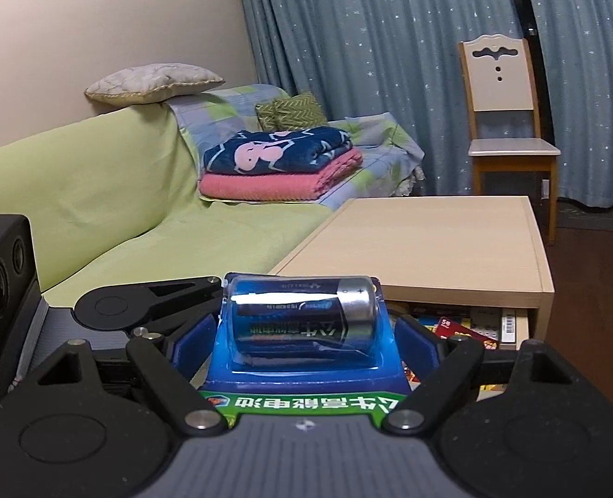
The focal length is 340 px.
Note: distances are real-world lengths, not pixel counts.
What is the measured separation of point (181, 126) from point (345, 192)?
0.642 meters

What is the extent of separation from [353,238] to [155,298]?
0.423m

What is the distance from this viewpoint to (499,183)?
137.1cm

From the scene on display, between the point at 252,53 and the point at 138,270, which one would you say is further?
the point at 252,53

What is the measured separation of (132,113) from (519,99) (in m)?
1.647

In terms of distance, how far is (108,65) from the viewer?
1.154 metres

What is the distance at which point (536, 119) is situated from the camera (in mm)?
1281

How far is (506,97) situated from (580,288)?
944 millimetres

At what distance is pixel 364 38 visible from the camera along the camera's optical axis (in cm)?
150.5

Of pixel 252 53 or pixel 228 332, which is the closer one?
pixel 228 332

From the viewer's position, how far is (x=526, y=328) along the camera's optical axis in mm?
323

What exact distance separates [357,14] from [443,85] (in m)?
0.567

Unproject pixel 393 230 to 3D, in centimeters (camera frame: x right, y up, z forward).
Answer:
(14.1, 2.9, 54.7)

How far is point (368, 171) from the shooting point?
4.200 ft

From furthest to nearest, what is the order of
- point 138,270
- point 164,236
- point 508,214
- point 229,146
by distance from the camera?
point 229,146
point 164,236
point 138,270
point 508,214

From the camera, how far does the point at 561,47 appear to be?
1076 mm

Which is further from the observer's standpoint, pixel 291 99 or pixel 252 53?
pixel 252 53

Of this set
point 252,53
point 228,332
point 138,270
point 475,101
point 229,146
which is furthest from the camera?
point 252,53

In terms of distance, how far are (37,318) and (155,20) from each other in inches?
68.50

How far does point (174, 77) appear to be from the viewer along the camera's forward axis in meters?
1.060

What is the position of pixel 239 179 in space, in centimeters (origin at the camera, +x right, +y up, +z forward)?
(-22.5, 23.4, 113.8)

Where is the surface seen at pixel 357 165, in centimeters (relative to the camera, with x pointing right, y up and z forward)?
(19.1, 31.2, 127.1)

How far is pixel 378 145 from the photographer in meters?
1.645
